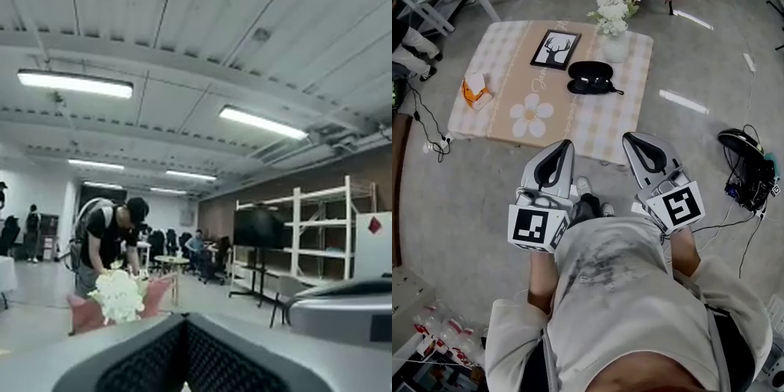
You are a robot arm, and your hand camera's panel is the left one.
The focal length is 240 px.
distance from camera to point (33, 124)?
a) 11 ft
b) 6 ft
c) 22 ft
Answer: a)
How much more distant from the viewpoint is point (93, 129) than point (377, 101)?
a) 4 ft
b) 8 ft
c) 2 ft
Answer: a)
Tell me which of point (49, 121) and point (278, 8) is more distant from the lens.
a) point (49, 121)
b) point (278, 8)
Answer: a)
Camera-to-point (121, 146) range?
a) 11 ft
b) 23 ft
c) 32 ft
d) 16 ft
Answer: d)
